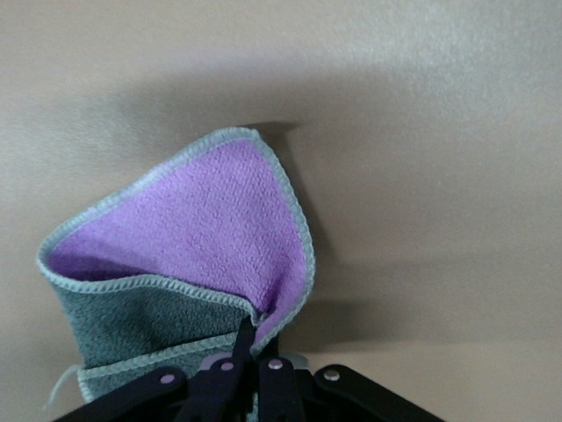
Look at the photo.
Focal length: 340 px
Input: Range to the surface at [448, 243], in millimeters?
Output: 139 mm.
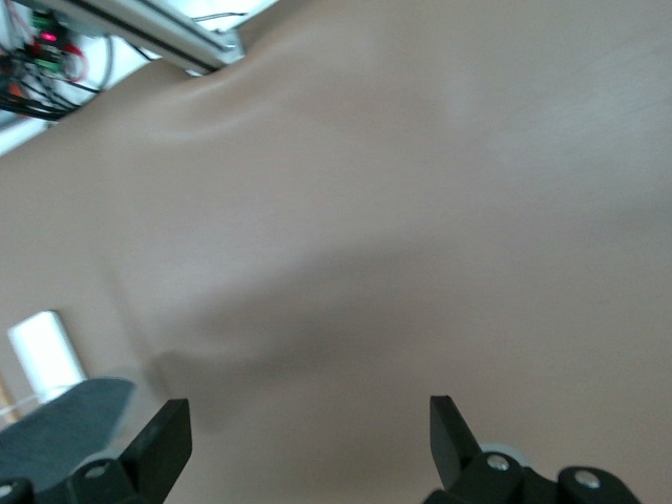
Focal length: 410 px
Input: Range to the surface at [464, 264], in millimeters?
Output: 465 mm.
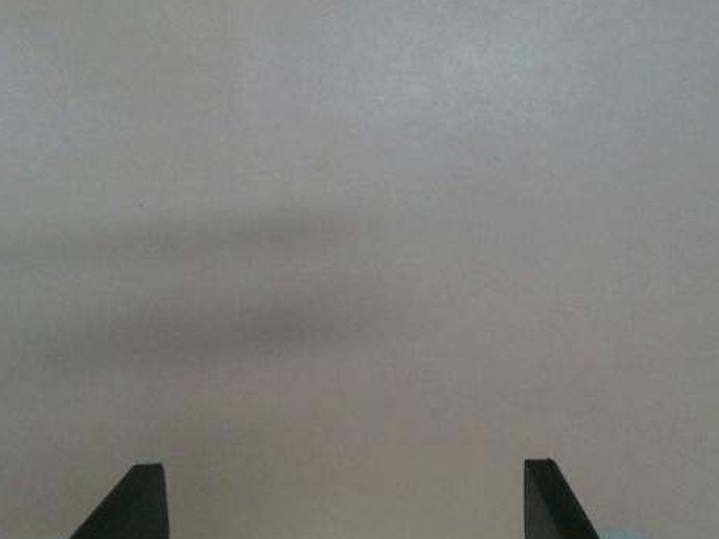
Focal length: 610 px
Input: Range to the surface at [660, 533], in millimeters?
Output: 698 mm.
